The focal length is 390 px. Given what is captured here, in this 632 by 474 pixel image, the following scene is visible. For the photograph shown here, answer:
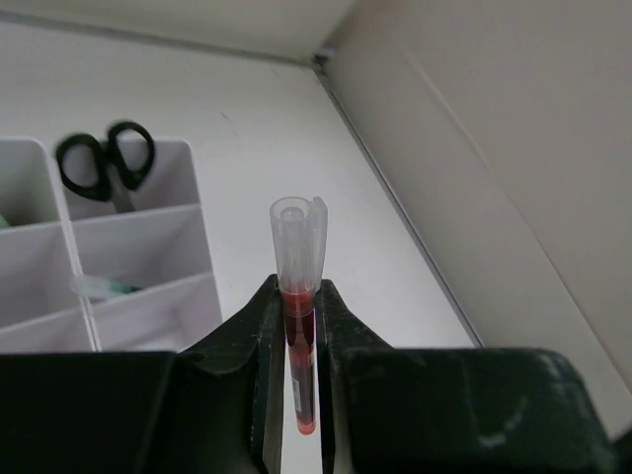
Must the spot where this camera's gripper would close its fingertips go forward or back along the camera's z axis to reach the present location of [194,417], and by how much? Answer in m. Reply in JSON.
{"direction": "back", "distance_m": 0.104}

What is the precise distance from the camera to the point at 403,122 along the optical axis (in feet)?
2.402

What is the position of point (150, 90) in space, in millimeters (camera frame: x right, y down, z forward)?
(-209, -189, 476)

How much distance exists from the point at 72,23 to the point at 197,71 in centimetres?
15.0

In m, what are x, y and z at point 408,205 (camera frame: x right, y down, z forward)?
(0.174, -0.071, 0.750)

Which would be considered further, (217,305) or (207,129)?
(207,129)

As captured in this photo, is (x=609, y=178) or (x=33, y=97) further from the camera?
(x=609, y=178)

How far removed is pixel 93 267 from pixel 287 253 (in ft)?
0.833

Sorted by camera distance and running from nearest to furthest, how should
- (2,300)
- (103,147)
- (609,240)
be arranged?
1. (103,147)
2. (2,300)
3. (609,240)

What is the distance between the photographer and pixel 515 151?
618 mm

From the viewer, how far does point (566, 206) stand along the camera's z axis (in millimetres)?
589

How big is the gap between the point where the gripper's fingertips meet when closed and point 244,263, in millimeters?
304

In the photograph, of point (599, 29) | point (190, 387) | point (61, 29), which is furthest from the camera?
point (599, 29)

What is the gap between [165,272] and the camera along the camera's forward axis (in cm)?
36.0

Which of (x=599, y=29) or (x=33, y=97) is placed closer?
(x=33, y=97)

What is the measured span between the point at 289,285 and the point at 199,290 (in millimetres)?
221

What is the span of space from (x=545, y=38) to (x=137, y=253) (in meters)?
0.617

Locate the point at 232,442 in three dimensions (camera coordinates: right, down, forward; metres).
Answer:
(-0.014, 0.032, 0.061)

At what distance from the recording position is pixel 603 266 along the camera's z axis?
0.576 metres

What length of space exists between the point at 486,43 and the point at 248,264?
51.5 centimetres

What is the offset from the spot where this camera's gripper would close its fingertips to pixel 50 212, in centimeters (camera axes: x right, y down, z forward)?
(-16.3, -3.5, 9.1)

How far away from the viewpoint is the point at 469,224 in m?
0.689

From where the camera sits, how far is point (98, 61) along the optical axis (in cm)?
44.8

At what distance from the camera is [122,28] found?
50.3 centimetres

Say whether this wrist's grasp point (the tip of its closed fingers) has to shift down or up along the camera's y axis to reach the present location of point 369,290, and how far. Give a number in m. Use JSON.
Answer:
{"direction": "down", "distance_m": 0.052}

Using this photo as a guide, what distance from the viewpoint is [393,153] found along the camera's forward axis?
0.755 m

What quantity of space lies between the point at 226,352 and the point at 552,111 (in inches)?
25.73
